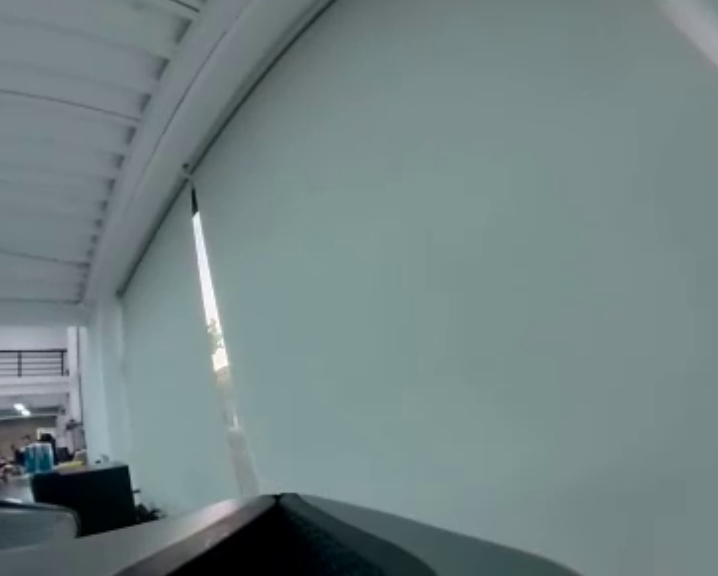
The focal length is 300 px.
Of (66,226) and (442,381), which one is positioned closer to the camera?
(442,381)

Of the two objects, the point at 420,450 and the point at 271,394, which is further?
the point at 271,394

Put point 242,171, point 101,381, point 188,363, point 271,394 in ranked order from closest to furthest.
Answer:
point 271,394 → point 242,171 → point 188,363 → point 101,381

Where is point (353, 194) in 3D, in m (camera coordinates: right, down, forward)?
(-0.012, -0.266, 0.873)

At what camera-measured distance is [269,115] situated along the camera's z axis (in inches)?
45.63

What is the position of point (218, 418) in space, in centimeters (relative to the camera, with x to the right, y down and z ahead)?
(-62.5, 58.9, 115.8)

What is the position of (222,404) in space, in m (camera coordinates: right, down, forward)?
(-0.590, 0.509, 1.144)

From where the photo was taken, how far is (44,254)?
1.816m

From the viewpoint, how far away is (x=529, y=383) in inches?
21.91

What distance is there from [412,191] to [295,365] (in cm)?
61.7

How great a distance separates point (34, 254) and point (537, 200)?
11.313 ft

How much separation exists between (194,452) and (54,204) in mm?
2124

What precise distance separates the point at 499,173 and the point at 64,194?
100.74 inches

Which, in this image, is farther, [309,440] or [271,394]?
[271,394]

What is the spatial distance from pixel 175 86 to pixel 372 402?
5.634 ft

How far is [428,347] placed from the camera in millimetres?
693

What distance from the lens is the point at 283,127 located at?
1.094 meters

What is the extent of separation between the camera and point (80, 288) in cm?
247.0

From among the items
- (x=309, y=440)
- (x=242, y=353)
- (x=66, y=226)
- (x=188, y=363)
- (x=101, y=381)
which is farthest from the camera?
(x=101, y=381)

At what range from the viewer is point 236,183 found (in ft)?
4.104

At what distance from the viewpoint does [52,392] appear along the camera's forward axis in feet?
10.002

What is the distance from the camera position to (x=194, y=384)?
131.4cm

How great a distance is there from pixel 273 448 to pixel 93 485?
779 millimetres
